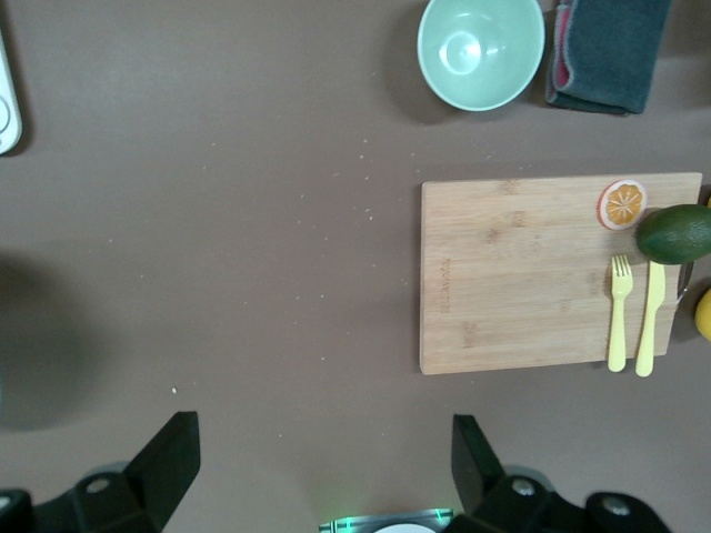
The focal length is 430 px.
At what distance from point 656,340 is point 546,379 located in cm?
14.9

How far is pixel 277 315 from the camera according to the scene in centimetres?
51.8

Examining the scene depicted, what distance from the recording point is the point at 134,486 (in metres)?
0.112

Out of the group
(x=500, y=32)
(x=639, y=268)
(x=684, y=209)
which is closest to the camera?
(x=500, y=32)

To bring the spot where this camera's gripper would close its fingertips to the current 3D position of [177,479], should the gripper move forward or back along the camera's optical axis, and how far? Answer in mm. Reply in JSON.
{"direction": "back", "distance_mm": 32}

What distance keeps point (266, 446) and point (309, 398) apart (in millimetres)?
93

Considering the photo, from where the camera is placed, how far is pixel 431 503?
0.618m

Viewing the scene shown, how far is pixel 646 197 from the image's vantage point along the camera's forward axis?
49.6 centimetres

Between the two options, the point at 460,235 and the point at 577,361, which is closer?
the point at 460,235

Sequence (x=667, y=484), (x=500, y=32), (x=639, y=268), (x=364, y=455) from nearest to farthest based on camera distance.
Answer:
(x=500, y=32) → (x=639, y=268) → (x=364, y=455) → (x=667, y=484)

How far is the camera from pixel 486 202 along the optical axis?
0.485 m

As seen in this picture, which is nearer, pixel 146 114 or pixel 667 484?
pixel 146 114

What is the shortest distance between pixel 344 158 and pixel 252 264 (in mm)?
161

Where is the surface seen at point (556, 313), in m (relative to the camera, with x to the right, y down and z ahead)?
(0.246, 0.057, 0.534)

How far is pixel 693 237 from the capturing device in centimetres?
45.2

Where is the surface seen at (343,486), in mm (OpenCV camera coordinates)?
(-20, 305, 597)

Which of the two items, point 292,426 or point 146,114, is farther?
point 292,426

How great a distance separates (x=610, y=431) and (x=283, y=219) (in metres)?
0.544

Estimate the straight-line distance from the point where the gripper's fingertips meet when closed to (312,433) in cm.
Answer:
43.7

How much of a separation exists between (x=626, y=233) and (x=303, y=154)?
39.0 centimetres

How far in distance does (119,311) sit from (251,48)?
330 mm

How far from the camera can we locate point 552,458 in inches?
24.15

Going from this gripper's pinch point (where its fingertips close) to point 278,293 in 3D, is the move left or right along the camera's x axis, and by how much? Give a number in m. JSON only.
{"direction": "left", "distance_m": 0.084}

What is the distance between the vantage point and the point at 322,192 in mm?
482

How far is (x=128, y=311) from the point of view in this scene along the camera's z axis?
50.0cm

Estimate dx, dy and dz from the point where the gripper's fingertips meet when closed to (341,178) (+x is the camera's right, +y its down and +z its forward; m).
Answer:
(-0.008, -0.160, 0.315)

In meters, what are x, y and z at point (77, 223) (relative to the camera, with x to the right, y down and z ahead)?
(-0.309, -0.049, 0.469)
